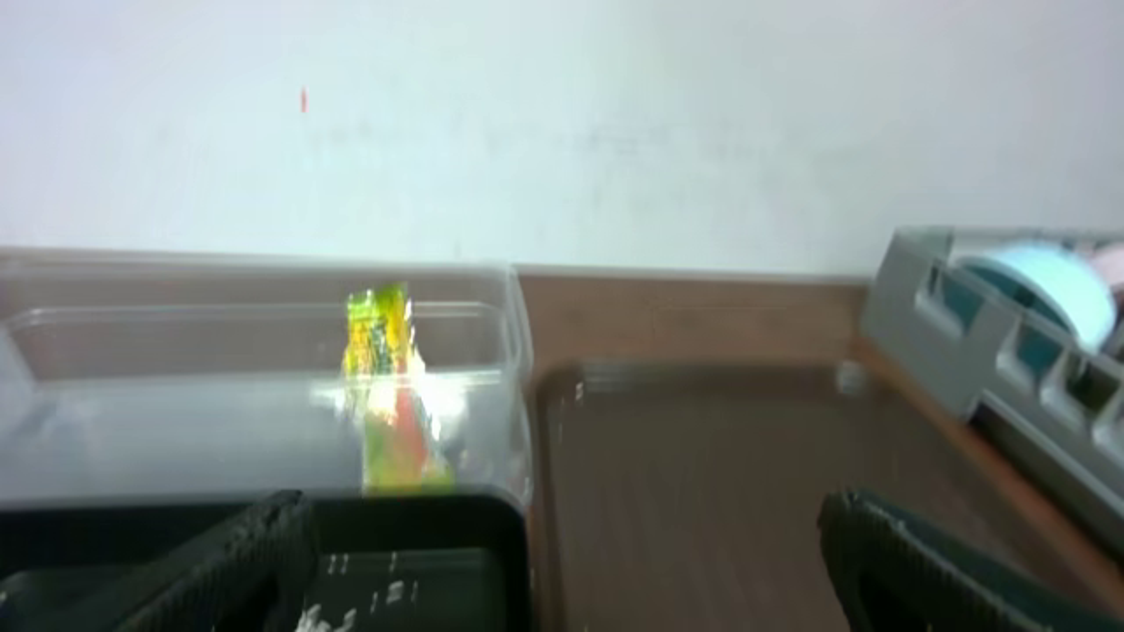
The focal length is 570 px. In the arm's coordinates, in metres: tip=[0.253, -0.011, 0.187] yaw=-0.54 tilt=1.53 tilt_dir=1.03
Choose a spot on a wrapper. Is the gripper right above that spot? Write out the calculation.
Wrapper: at (396, 404)
Going straight down, the gripper lands: below the picture
Offset right in the picture: about -0.089 m
Offset up in the picture: about 0.208 m
Picture right, in the arm's axes = (cos(yaw), sin(yaw)) = (cos(-0.54), sin(-0.54)) = (0.858, -0.514)
Picture up, in the arm's axes = (-sin(yaw), cos(yaw)) = (0.514, 0.858)
Move = offset right * picture right + offset up * picture up = -0.089 * (0.858, -0.514) + 0.208 * (0.514, 0.858) = (0.031, 0.224) m
Goal = tip + move = (0.253, -0.011) + (0.031, 0.224) = (0.284, 0.213) m
Distance to move = sqrt(0.031^2 + 0.224^2) = 0.226 m
Lined up (within 0.02 m)? 0.226 >= 0.02, so no
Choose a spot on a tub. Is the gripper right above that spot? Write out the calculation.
Tub: at (178, 404)
Going straight down, the gripper lands: below the picture
Offset right in the picture: about -0.253 m
Offset up in the picture: about 0.247 m
Picture right, in the arm's axes = (cos(yaw), sin(yaw)) = (cos(-0.54), sin(-0.54)) = (0.858, -0.514)
Picture up, in the arm's axes = (-sin(yaw), cos(yaw)) = (0.514, 0.858)
Move = offset right * picture right + offset up * picture up = -0.253 * (0.858, -0.514) + 0.247 * (0.514, 0.858) = (-0.090, 0.342) m
Goal = tip + move = (0.253, -0.011) + (-0.090, 0.342) = (0.163, 0.331) m
Distance to move = sqrt((-0.090)^2 + 0.342^2) = 0.354 m
Lined up (within 0.02 m)? 0.354 >= 0.02, so no
